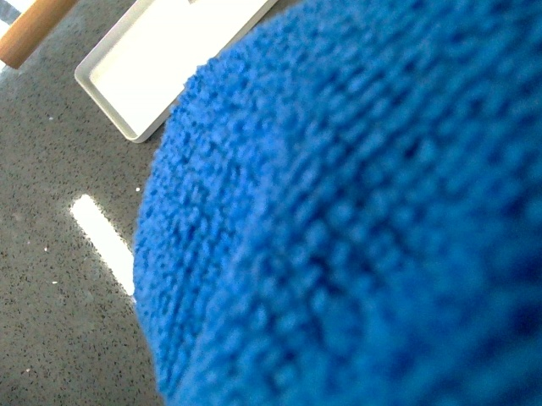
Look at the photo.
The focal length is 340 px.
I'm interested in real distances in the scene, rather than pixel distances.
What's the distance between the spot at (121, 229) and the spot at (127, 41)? Approximately 184 mm.
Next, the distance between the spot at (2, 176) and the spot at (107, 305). Approximately 184 mm.
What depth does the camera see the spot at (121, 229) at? Approximately 283 mm.
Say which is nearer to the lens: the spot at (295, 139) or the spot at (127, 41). The spot at (295, 139).
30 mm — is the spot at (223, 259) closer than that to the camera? No.
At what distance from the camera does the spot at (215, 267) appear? Approximately 63 mm.
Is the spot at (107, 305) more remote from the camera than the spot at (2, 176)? No.
